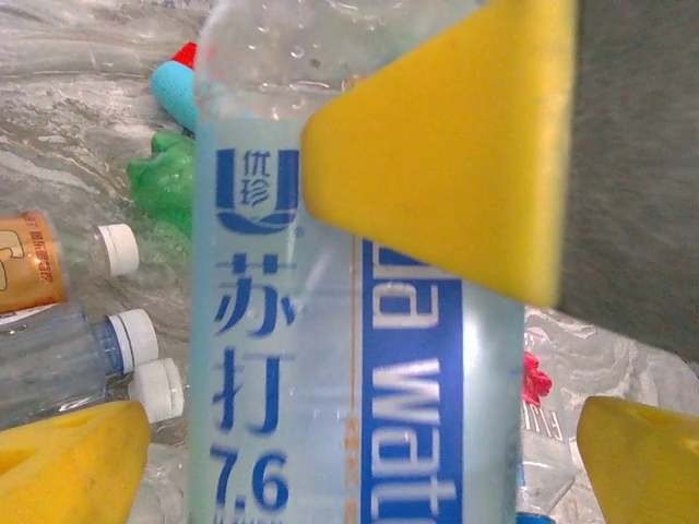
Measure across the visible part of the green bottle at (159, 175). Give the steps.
Actual span ~ 6.1 cm
Opposite edges: (158, 219), (162, 131)
Apparent span = sqrt((162 - 158)**2 + (219 - 131)**2) = 88 px
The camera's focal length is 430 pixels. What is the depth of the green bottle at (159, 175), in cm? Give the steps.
Depth = focal length * actual span / apparent span = 430 * 6.1 / 88 = 29.8 cm
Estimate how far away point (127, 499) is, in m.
0.09
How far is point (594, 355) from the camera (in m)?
0.46
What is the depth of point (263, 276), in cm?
6.8
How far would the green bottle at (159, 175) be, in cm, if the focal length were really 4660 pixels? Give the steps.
Depth = focal length * actual span / apparent span = 4660 * 6.1 / 88 = 323.0 cm
